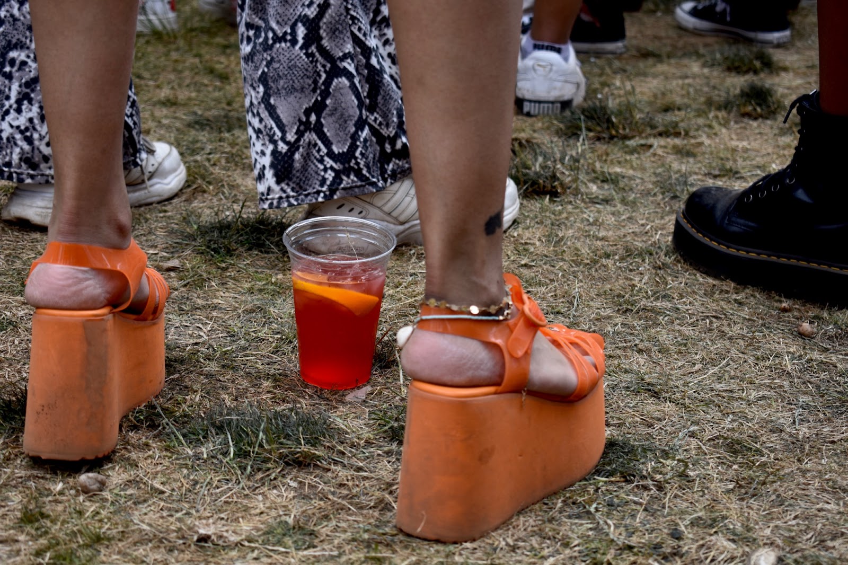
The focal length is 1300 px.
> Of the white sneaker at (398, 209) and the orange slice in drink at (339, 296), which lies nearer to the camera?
the orange slice in drink
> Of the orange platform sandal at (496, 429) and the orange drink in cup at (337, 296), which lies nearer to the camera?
the orange platform sandal
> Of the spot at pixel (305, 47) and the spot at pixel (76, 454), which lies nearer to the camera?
the spot at pixel (76, 454)
